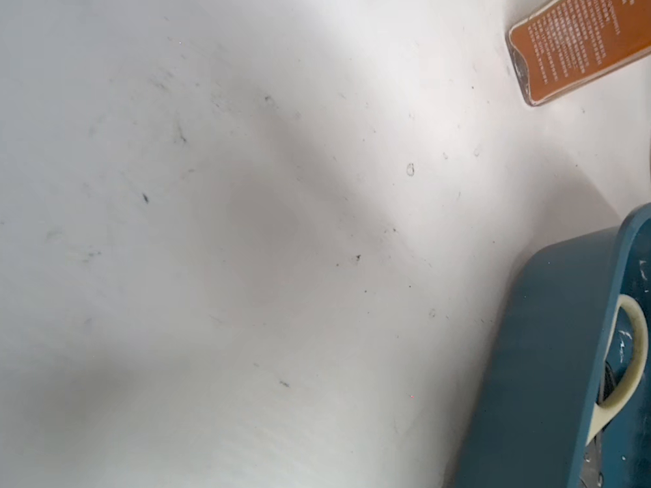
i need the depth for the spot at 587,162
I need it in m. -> 0.263
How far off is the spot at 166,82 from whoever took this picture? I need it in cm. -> 15.5
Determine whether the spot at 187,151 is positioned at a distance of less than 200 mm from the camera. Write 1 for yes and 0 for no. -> 1
